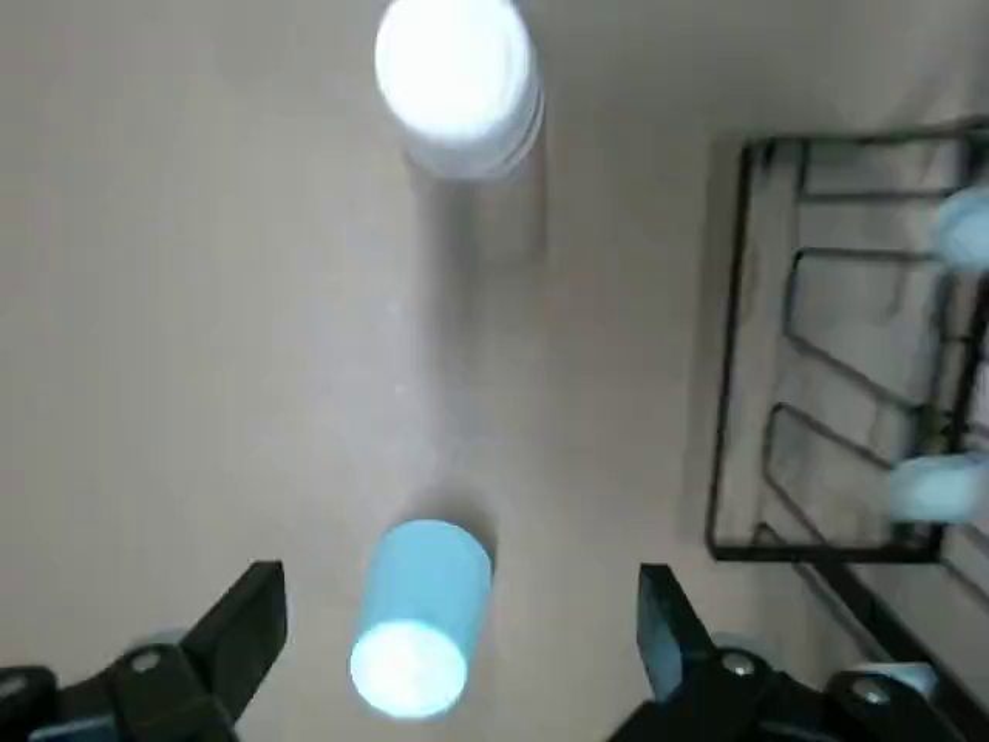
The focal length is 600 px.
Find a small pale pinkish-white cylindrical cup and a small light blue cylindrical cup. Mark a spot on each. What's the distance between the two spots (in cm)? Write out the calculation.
Small pale pinkish-white cylindrical cup: at (458, 74), depth ~ 21.9 cm
Small light blue cylindrical cup: at (418, 611), depth ~ 28.8 cm
Difference across the image ~ 22.5 cm
Depth difference = 28.8 - 21.9 = 6.9 cm
Straight-line distance = sqrt(difference across the image**2 + depth difference**2) = sqrt(22.5**2 + 6.9**2) = 23.5 cm
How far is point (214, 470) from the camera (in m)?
0.350
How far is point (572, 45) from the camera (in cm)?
28.8
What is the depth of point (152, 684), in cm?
9.1
